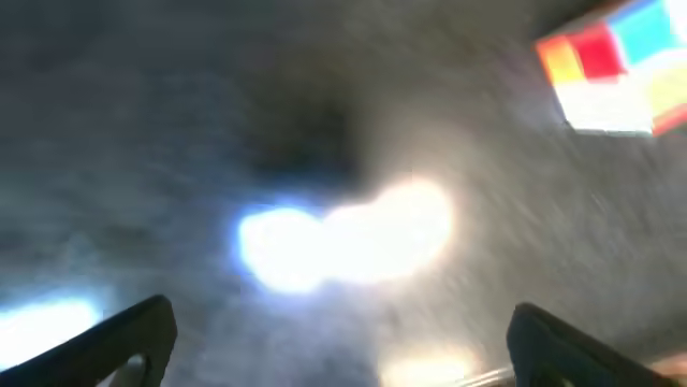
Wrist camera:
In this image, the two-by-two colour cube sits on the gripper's right.
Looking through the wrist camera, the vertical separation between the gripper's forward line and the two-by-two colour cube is 6 cm up.
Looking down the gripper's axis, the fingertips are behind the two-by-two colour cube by 9 cm.
